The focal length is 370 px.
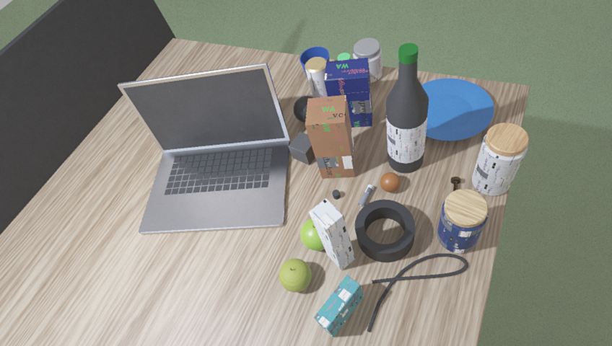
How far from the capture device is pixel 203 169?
91.1cm

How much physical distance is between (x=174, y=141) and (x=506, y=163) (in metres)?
0.75

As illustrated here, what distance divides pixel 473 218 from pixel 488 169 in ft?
0.43

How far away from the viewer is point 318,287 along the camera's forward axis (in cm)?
70.5

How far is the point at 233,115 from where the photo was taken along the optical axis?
0.86 meters

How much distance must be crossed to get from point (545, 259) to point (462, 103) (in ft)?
3.02

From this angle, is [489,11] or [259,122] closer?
[259,122]

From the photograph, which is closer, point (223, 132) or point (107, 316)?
point (107, 316)

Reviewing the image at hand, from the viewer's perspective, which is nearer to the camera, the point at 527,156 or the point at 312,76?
the point at 312,76

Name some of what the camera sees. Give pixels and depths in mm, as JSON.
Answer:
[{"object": "jar", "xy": [373, 55], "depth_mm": 900}, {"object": "bottle", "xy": [406, 114], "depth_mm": 649}, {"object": "box", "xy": [331, 136], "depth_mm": 708}]

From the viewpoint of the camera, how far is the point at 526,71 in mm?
1934

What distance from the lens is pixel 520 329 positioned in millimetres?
1303

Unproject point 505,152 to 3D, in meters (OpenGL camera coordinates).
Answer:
(0.335, 0.034, -0.617)

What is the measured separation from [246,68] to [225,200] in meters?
0.30

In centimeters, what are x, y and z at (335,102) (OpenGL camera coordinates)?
(5.6, 13.4, -70.1)

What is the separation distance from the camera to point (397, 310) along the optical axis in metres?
0.65

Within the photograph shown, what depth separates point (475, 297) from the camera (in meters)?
0.64

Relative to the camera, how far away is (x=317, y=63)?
0.86 metres
